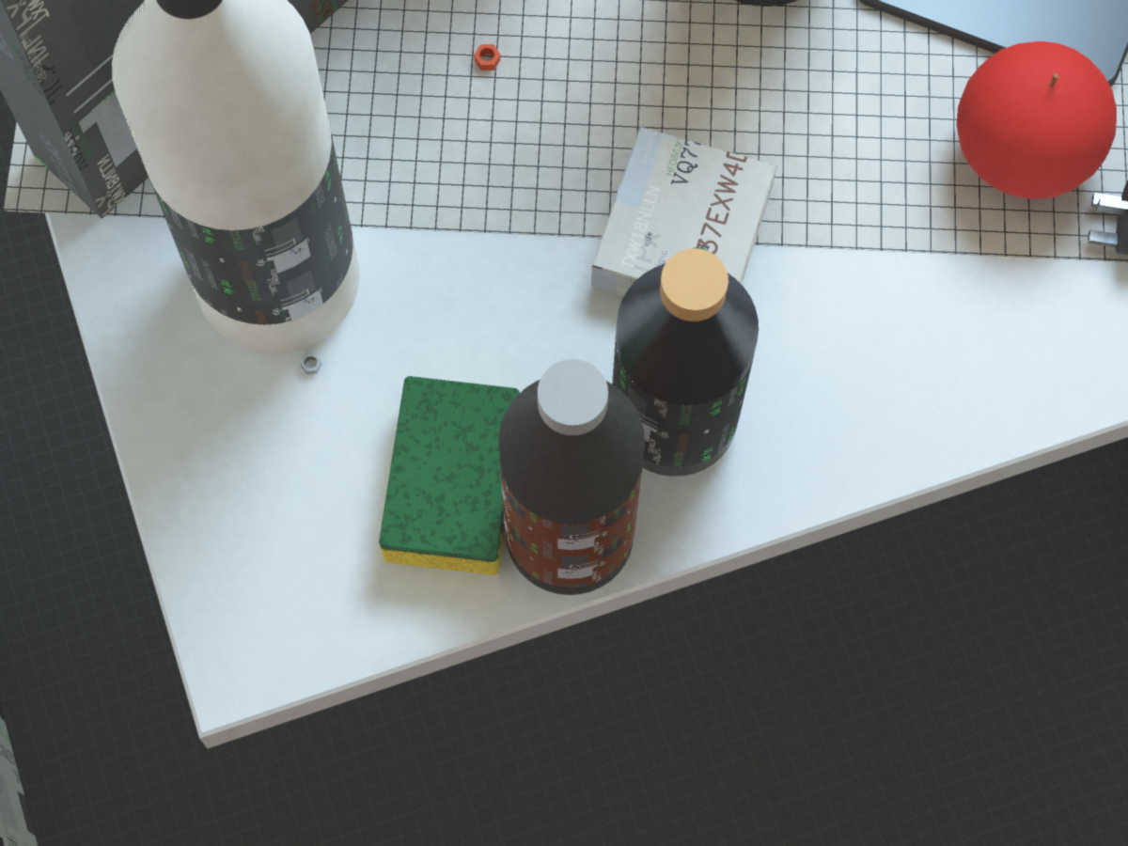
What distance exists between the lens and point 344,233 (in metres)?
1.085

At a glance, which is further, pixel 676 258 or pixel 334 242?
pixel 334 242

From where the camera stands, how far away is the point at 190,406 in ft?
3.722

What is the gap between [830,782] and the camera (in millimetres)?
1836

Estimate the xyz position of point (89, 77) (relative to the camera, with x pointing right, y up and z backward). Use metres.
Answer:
(-0.233, 0.170, -1.059)

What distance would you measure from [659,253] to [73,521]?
93.3 cm

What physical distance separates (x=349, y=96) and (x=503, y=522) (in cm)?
26.9

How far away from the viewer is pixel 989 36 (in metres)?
1.201

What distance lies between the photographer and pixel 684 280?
96.5cm

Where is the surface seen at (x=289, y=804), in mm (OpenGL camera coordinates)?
(-232, -323, -1828)

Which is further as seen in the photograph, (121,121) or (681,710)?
(681,710)

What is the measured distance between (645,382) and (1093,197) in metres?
0.310

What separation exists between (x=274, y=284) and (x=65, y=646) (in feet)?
2.958

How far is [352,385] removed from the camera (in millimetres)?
1139

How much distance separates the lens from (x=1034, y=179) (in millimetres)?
1126

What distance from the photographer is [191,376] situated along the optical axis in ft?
3.740

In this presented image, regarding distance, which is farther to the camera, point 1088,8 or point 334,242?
point 1088,8
